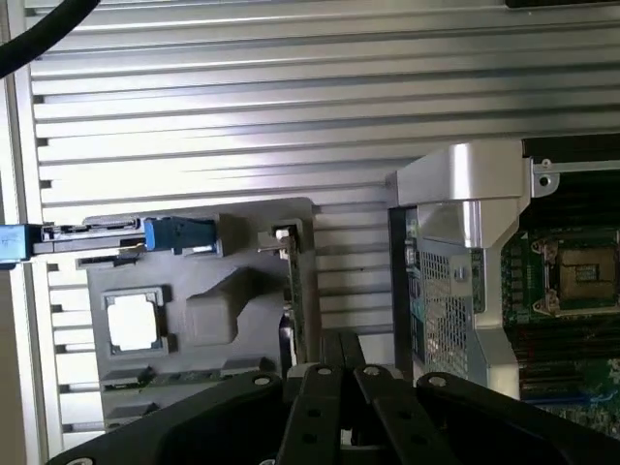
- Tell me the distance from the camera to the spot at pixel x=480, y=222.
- 20.2 centimetres.
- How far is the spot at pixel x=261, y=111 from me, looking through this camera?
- 36.1 centimetres.
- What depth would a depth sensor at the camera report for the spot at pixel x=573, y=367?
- 35.6 centimetres.
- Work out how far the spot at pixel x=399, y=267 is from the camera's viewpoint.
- 34.9 centimetres.
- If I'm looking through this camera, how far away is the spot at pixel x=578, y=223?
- 34.8 centimetres.
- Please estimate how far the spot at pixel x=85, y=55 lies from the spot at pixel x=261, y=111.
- 17.6 centimetres.
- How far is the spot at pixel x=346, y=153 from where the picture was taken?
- 36.3 centimetres.
